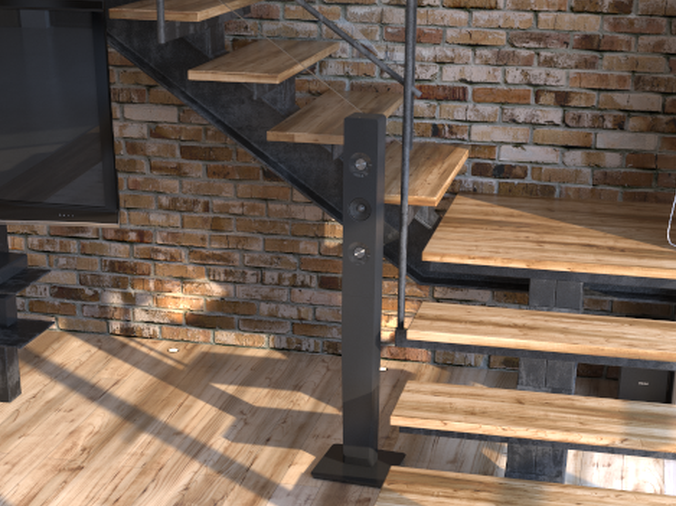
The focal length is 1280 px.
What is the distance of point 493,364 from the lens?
17.2 feet

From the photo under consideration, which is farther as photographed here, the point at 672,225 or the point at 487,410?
the point at 672,225

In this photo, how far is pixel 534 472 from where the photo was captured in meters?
3.88

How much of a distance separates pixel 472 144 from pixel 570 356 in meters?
1.26

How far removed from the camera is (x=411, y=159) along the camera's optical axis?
15.6 ft

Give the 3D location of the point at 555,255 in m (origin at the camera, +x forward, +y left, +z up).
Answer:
(4.21, -0.72, -0.01)

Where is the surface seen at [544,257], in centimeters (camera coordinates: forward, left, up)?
(419, -67, -2)

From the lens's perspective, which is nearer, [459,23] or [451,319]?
[451,319]

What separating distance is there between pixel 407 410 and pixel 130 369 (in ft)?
5.55

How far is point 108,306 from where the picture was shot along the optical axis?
5.56 meters

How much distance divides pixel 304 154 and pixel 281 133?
47cm

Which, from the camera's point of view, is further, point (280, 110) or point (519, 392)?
point (280, 110)

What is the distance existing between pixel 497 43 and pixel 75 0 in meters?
1.60

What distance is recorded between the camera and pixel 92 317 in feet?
18.4

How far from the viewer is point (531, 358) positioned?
160 inches

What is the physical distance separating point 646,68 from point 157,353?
228 centimetres

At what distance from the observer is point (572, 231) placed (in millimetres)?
4510

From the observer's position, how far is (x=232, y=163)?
5.26m

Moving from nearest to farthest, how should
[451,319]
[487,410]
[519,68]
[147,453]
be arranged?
1. [487,410]
2. [451,319]
3. [147,453]
4. [519,68]

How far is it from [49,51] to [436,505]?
195 centimetres

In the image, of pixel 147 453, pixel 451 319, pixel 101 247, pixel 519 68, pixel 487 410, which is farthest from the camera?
pixel 101 247

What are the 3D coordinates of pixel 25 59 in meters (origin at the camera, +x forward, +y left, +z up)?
(4.31, 1.03, 0.63)

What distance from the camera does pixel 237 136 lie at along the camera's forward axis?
4.70 m
